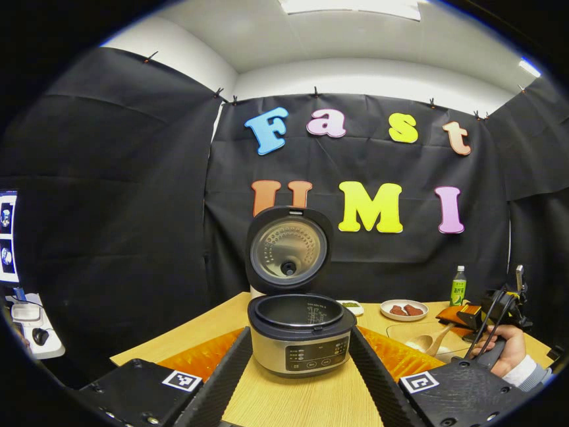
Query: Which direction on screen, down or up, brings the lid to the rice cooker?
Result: down
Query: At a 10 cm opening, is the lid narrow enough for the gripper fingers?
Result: no
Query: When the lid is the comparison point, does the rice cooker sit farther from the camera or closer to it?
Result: closer
